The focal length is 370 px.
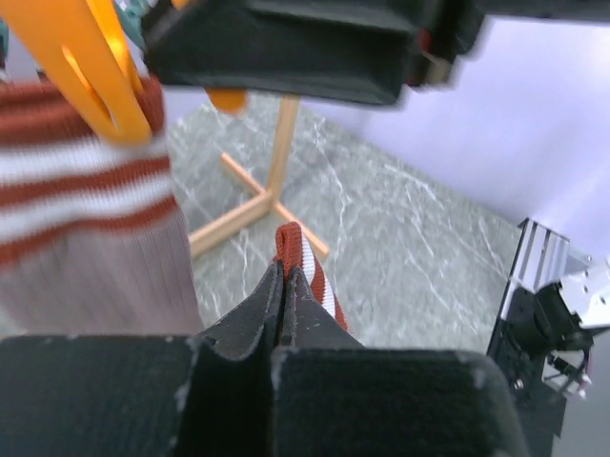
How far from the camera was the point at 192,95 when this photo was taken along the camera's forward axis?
2.507 feet

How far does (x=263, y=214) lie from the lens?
0.65m

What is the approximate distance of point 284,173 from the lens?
0.60 metres

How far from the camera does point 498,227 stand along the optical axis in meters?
0.75

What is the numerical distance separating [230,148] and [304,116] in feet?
0.67

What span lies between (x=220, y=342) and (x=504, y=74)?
72.5 centimetres

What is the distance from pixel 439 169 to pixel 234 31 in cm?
78.1

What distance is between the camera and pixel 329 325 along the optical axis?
8.8 cm

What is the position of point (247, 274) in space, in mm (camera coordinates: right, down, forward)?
(-87, 68, 581)

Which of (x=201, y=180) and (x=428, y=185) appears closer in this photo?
(x=201, y=180)

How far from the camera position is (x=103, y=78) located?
4.41 inches

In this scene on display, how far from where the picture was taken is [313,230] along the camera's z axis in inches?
25.82

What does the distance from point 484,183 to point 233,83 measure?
780 millimetres

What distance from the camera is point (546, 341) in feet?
1.74

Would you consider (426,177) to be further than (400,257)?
Yes

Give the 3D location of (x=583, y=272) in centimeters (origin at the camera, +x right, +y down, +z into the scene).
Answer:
(35.6, 5.3, 46.8)

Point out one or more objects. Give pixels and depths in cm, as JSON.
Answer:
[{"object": "orange clip", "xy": [95, 67], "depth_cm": 10.8}]
